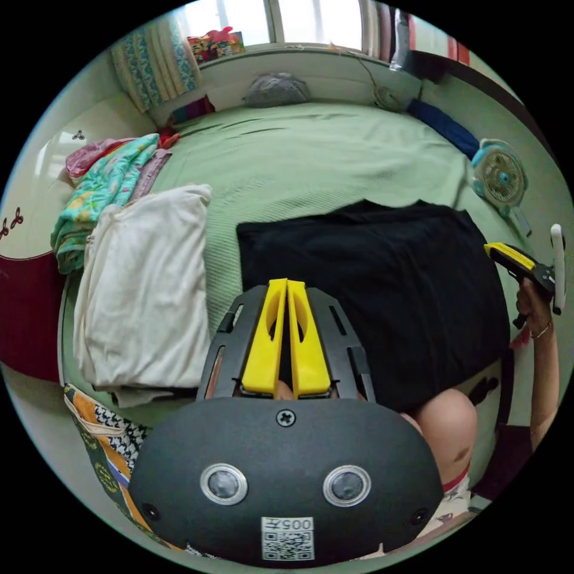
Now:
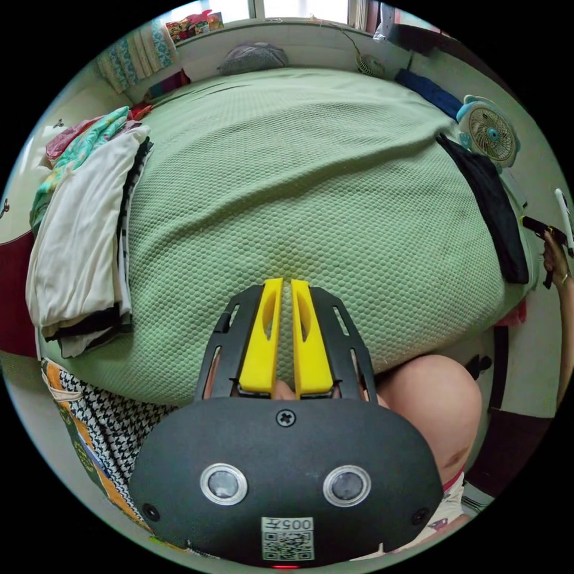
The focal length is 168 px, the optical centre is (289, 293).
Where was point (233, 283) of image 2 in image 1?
hidden
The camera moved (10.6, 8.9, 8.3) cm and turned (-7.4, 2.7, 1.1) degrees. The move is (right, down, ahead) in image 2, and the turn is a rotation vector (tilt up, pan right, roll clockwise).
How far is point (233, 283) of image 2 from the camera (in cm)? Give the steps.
Match in image 1: hidden, so can't triangulate
Estimated depth: about 18.4 cm
